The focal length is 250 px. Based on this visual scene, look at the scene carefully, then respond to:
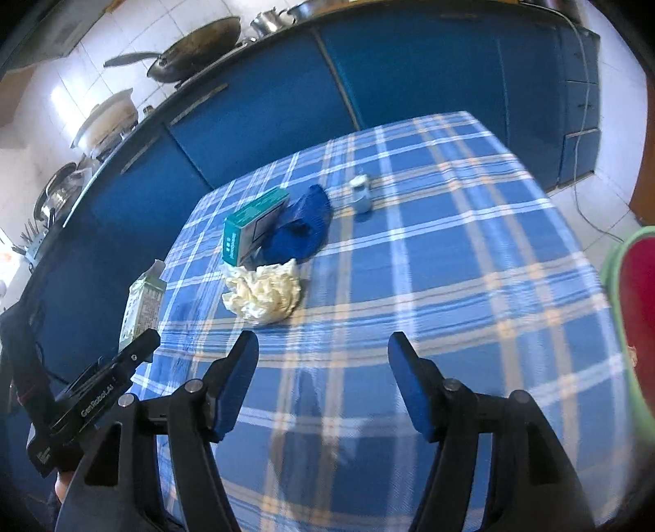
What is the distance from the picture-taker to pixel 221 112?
42.9 centimetres

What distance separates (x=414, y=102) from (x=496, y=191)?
16.88 inches

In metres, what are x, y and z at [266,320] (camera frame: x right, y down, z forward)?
(-0.046, 0.039, 0.193)

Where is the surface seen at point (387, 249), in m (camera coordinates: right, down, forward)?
(0.053, -0.019, 0.208)

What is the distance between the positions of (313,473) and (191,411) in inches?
4.43

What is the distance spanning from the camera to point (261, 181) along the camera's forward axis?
410 millimetres

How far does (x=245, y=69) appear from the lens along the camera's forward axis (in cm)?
37.0

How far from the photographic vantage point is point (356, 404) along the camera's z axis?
0.142 m

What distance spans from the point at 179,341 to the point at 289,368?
16.0 centimetres

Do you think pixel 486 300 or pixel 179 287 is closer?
pixel 486 300

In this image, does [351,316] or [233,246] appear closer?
[351,316]

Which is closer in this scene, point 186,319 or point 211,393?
point 211,393

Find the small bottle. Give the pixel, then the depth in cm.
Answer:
[361,192], 25.2 cm

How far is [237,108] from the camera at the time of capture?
0.430 metres

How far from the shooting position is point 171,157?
46.8 centimetres

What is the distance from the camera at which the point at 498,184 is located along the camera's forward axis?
19.6cm

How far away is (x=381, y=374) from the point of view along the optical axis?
0.487 feet

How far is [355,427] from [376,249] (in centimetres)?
14.3
